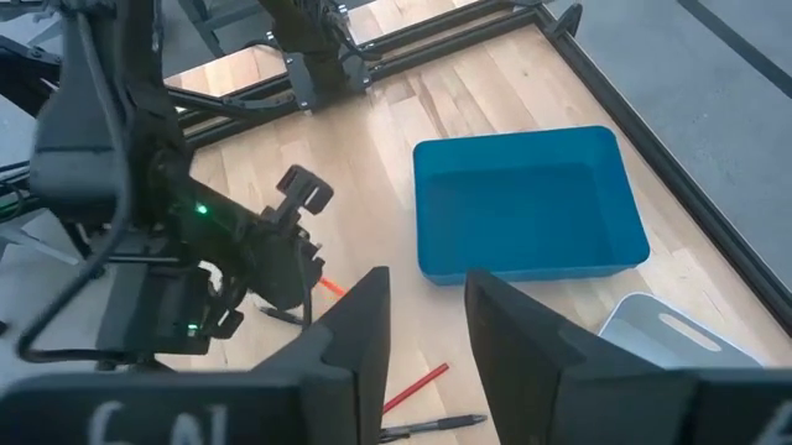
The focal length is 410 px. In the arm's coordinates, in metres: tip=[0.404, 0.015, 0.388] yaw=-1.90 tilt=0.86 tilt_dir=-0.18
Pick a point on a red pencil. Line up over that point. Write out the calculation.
Red pencil: at (441, 368)
Spot straight below the gripper: (462, 400)
Offset right in the image ≈ -0.023 m
Offset up in the image ≈ 0.034 m
Image right, in the arm's axes = (cos(yaw), sin(yaw)) = (cos(-1.90), sin(-1.90)) = (-0.323, -0.946)
Image up, in the arm's axes = (-sin(yaw), cos(yaw)) = (0.946, -0.323)
Move = offset right * image right + offset up * image up = -0.023 * (-0.323, -0.946) + 0.034 * (0.946, -0.323) = (0.040, 0.011) m
Target = tip + move = (0.404, 0.015) + (0.040, 0.011) = (0.444, 0.026) m
Length of the move = sqrt(0.040^2 + 0.011^2) = 0.041 m
Already lined up (within 0.02 m)? 0.041 >= 0.02, so no
